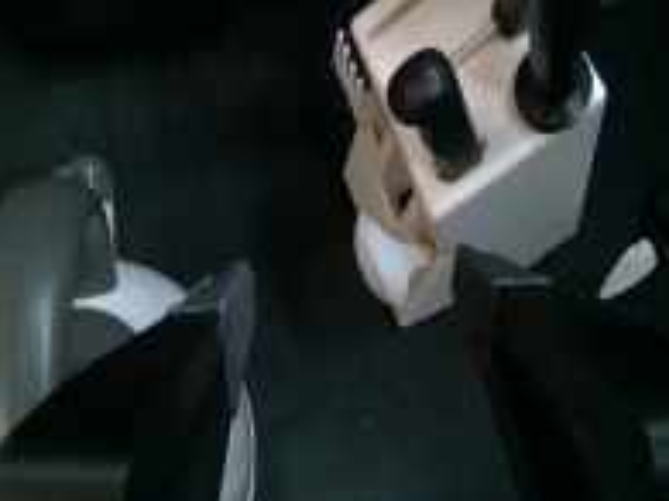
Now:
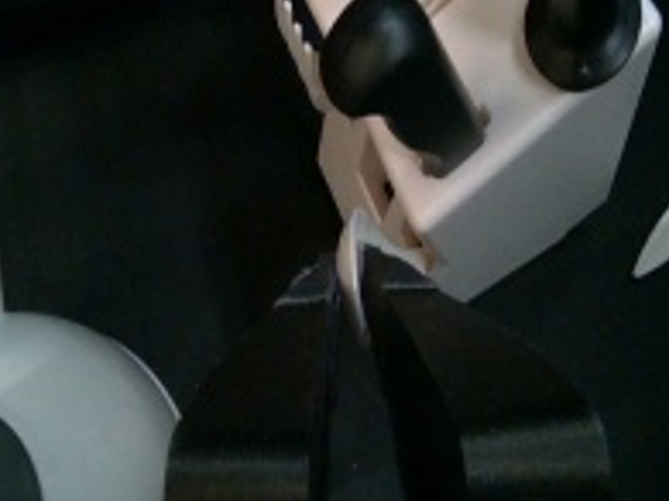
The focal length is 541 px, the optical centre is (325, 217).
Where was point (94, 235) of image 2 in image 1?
[165, 213]
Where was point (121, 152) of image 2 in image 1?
[189, 150]
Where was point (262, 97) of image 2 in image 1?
[305, 119]
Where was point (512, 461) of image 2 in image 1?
on the gripper
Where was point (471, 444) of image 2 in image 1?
on the gripper
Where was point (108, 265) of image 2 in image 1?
[176, 239]
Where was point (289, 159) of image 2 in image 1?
[325, 171]
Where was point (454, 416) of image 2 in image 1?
on the gripper
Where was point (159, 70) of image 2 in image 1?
[221, 86]
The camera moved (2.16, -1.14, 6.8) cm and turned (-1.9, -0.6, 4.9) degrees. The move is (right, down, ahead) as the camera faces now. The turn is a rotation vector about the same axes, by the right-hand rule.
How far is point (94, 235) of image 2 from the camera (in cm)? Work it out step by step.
Same point in image 1: (165, 213)
Lens distortion: small
Corrected for the turn = (165, 213) rotated by (1.9, 0.6, -4.9) degrees = (171, 209)
Disparity in x = 171 − 94 = 77 px
Pixels from centre = 171 − 325 = -154 px
Depth = (focal length × move right − pixels from centre × move ahead) / disparity = (541 × 2.16 − (-154) × 6.8) / 77 = (1168.56 − (-1047.2)) / 77 = 2215.76 / 77 = 28.8 cm
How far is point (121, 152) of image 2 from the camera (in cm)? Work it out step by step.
Same point in image 1: (189, 150)
Lens distortion: small, but non-square pixels can throw off triangulation
Estimated depth ≈ 30.0 cm
